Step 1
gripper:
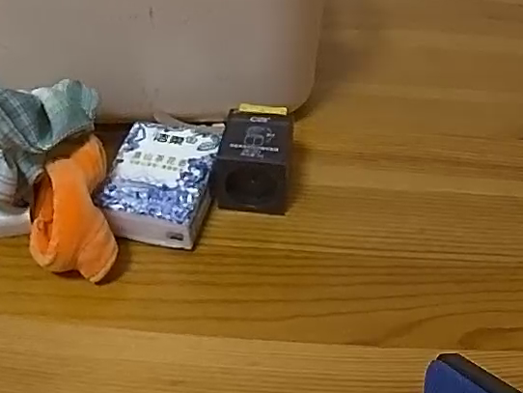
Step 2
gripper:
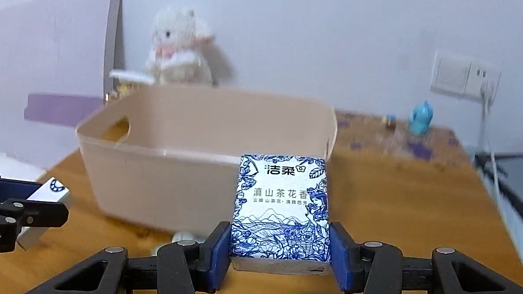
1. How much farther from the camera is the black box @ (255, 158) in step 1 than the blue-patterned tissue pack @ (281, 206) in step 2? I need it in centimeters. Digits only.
19.2
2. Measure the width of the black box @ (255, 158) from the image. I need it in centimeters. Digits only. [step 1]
3.5
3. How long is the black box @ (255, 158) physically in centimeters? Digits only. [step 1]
5.4
